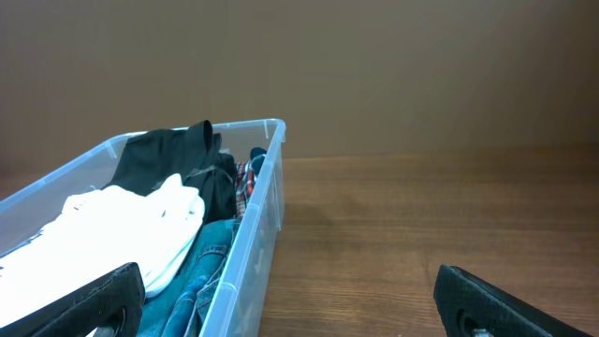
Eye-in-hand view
Prompt: Advance the TCP 0.17 meters along its approach direction: would it remain short of the black garment @ <165, 153>?
Response: Yes

Prompt: how far sideways is the black garment @ <165, 153> from the tool tip
Reply in plain English.
Response: Something like 0.183 meters left.

Prompt: What is the distance that the fingertips are from the blue denim @ <169, 317>? Reply in plain English.
Response: That's about 0.150 meters.

